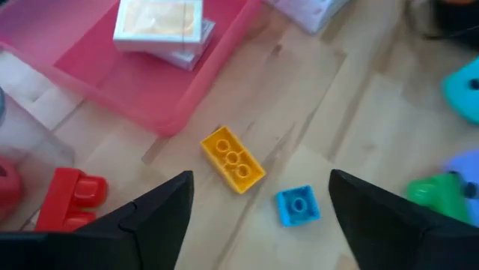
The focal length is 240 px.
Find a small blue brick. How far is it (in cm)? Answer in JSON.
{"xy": [298, 209], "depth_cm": 23.2}
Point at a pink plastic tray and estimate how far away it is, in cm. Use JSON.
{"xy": [55, 31], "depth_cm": 26.5}
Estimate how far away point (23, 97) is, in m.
0.255
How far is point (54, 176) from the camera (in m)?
0.202
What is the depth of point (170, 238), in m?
0.079
